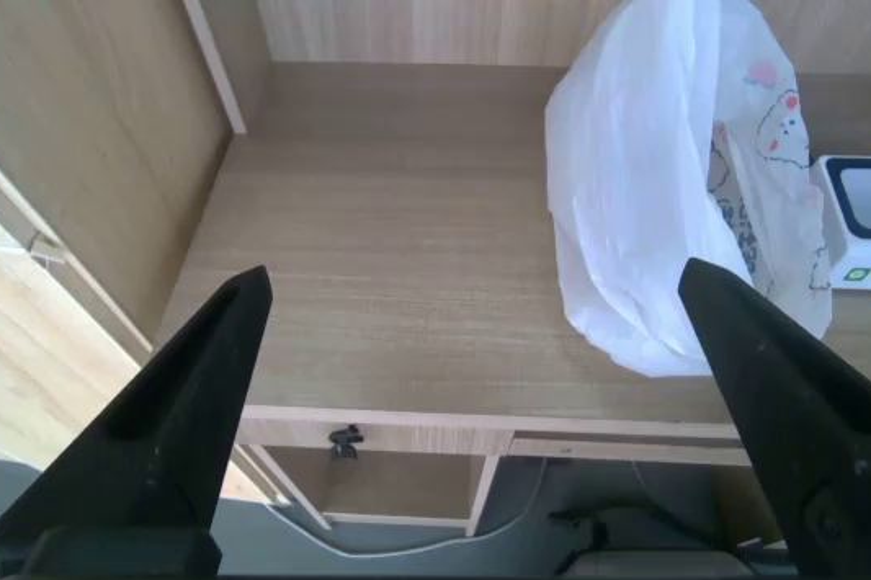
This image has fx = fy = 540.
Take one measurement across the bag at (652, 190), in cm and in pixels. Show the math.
Real size ~ 22.7 cm
Edges: (547, 205), (814, 167)
Size in the image = sqrt((814 - 547)**2 + (205 - 167)**2) = 270 px
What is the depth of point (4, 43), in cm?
31.4
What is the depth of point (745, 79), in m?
0.487
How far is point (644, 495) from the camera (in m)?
1.032
